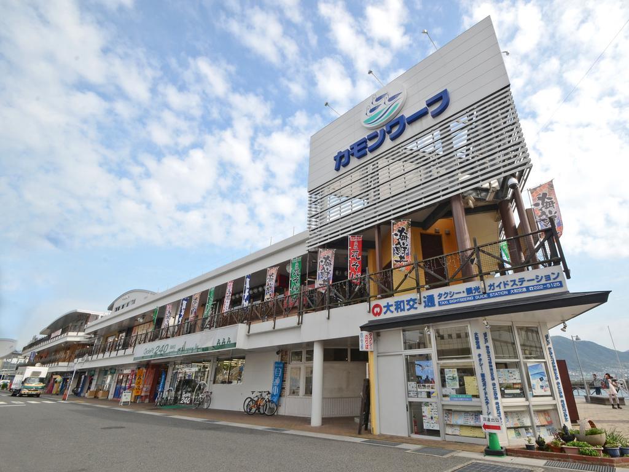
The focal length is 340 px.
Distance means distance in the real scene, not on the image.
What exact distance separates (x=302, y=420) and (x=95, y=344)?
32.7m

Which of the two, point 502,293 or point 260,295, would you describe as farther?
point 260,295

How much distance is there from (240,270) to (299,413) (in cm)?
872

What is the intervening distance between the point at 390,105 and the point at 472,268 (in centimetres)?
768

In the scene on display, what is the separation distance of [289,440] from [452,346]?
4.51 m

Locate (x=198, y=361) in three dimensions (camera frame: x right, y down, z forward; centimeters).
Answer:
(-711, 764, 2061)

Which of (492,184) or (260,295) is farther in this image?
(260,295)

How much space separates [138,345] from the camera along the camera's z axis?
2281cm

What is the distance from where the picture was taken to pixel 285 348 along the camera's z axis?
48.7 ft

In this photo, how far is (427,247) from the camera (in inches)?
496

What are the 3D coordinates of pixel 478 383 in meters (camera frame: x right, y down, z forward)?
(3.59, 3.22, 7.38)

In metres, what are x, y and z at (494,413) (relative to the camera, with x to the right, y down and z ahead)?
(3.75, 3.69, 7.04)

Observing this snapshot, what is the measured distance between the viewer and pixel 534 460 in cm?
571

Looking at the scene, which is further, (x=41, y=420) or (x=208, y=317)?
(x=208, y=317)

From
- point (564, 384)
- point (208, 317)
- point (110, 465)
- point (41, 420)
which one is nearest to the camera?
point (110, 465)

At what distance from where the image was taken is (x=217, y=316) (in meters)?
17.7

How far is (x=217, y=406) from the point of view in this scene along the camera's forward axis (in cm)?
1797

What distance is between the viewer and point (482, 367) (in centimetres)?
745

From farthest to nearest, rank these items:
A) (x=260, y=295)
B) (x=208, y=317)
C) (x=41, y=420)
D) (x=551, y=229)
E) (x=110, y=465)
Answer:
(x=260, y=295) > (x=208, y=317) > (x=41, y=420) > (x=551, y=229) > (x=110, y=465)

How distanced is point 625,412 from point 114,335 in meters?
42.0

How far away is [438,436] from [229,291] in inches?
511

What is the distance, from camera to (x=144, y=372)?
2464 centimetres

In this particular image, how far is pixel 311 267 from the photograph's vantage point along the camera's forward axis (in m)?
17.9
